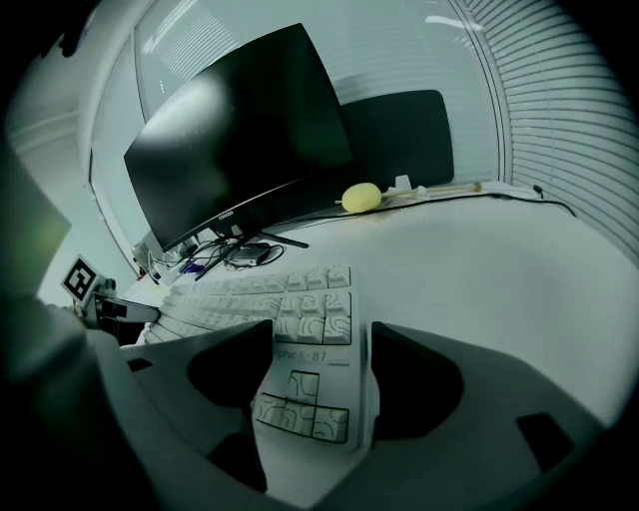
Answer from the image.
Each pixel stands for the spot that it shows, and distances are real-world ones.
**Question:** Length of the straight line joining the point at [433, 297] and the point at [287, 260]?
**Answer:** 9.1 in

**Question:** The point at [285, 255] — depth?
**Answer:** 11.6 in

**Question:** What's the range from the camera to the point at [430, 163]?
**Answer:** 11.8 in

**Question:** Is the point at [433, 297] nearer to the camera than the point at [424, 204], or the other way round?
**Answer:** The point at [433, 297]

**Question:** Measure the straight-line distance from the point at [285, 255] to the point at [426, 179].
**Answer:** 15.7 in

